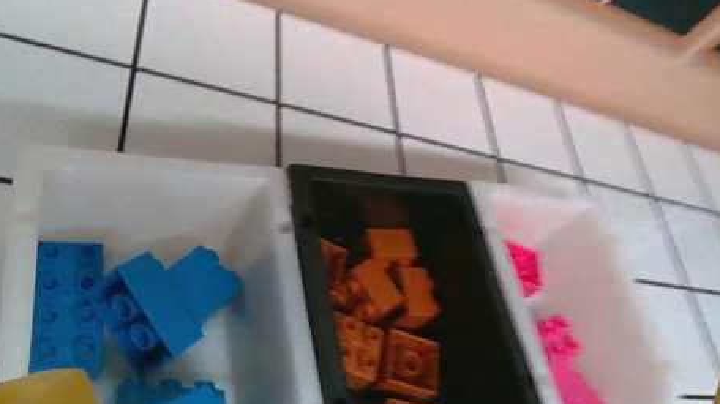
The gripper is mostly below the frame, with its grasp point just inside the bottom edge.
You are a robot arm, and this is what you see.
Is the white bin @ x=633, y=330 less than 30 inches away from the gripper tips or not? Format: JSON

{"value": true}

Does the hand's line of travel pass the black bin @ x=305, y=267 at a distance of 2 inches or less? Format: JSON

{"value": false}

how far ahead of the gripper tips is the black bin @ x=305, y=267 along its axis
Give it in inches. A rough figure will do. Format: JSON

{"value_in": 7}

